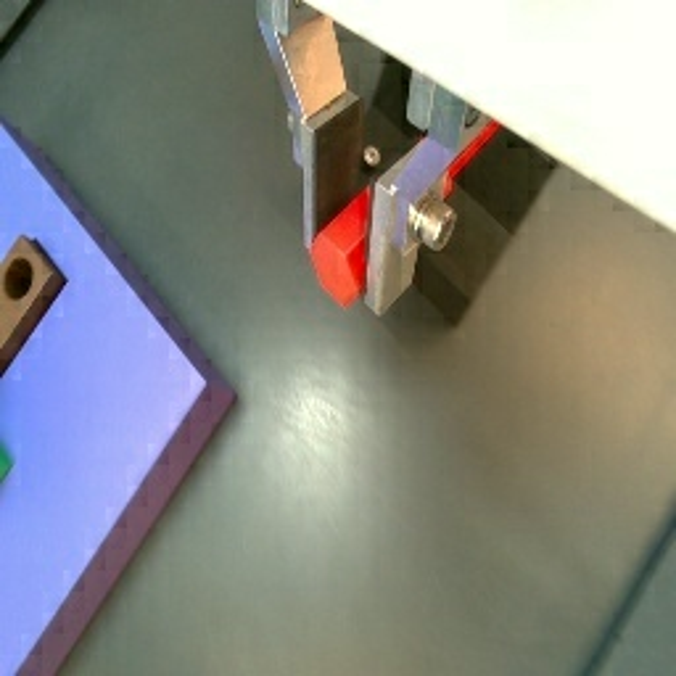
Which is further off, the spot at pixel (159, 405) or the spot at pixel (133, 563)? the spot at pixel (133, 563)
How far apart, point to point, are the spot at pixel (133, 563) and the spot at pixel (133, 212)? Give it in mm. 187 mm
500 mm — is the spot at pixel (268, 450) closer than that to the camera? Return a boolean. true
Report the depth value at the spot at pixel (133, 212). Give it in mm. 307 mm
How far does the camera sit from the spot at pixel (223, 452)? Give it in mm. 273 mm
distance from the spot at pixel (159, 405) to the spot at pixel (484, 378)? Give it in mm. 194 mm
